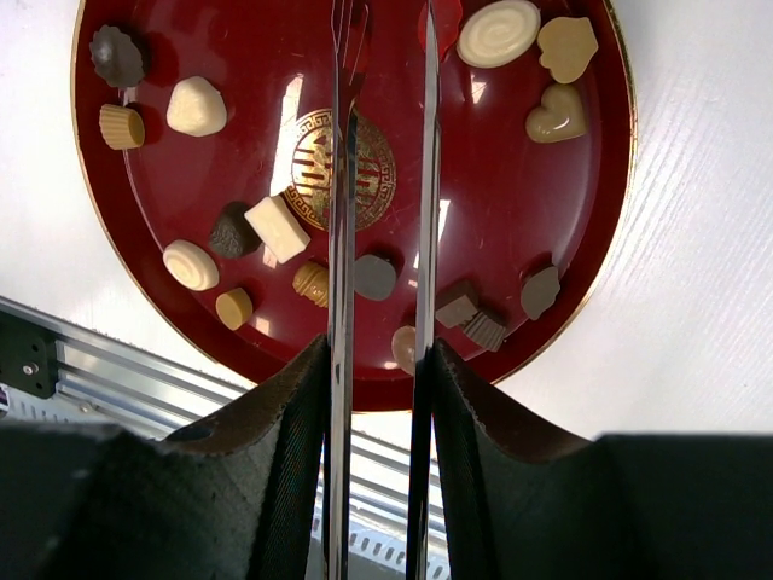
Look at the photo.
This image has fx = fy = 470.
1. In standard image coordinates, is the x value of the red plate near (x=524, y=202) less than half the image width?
No
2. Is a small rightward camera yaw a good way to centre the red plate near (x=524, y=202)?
Yes
